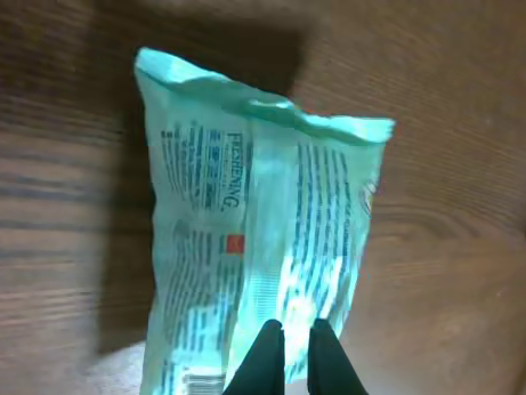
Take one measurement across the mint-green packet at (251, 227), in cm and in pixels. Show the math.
Real span ≈ 7.4 cm
Edge pixels: (153, 229), (368, 226)
Apparent span = √((368 - 153)² + (229 - 226)²) = 215 px
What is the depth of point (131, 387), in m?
0.148
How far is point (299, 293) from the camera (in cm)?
12.0
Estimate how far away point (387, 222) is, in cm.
21.5
